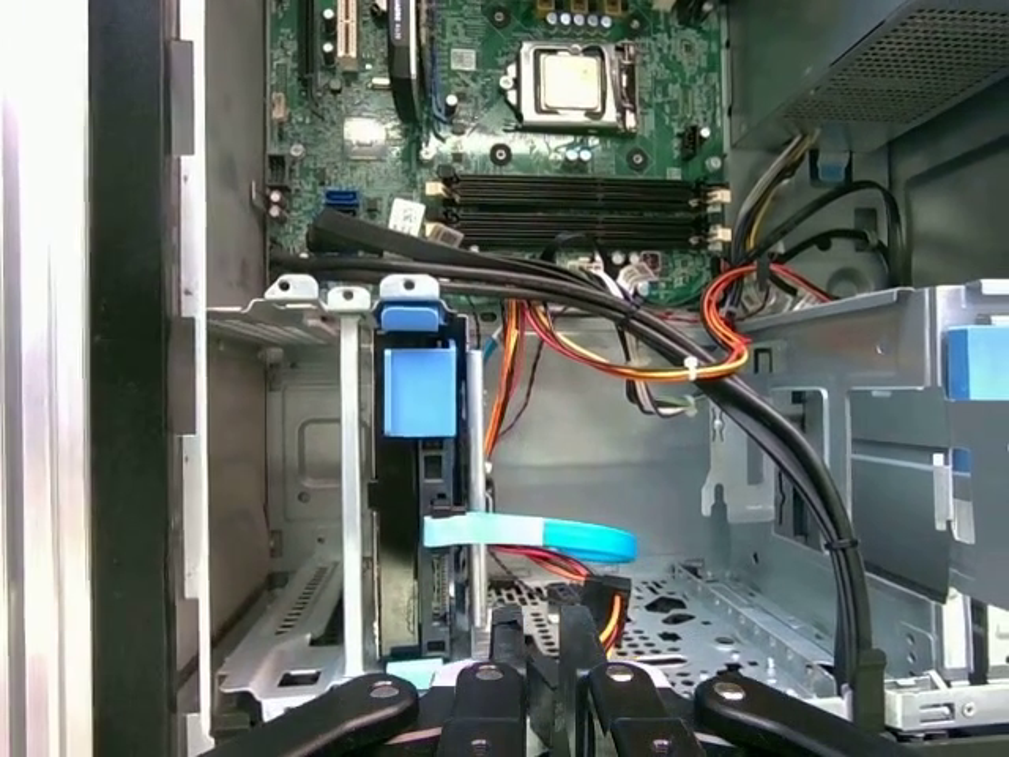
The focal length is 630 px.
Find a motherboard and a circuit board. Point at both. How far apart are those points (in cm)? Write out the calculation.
Motherboard: at (510, 126), depth ≈ 33.2 cm
Circuit board: at (341, 137), depth ≈ 32.2 cm
Offset across the image ≈ 8.8 cm
Depth offset = 33.2 − 32.2 = 1.0 cm
Distance = √(offset across the image² + depth offset²) = √(8.8² + 1.0²) = 8.9 cm
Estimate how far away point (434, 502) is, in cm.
19.0
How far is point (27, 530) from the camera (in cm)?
15.8
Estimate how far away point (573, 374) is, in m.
0.353
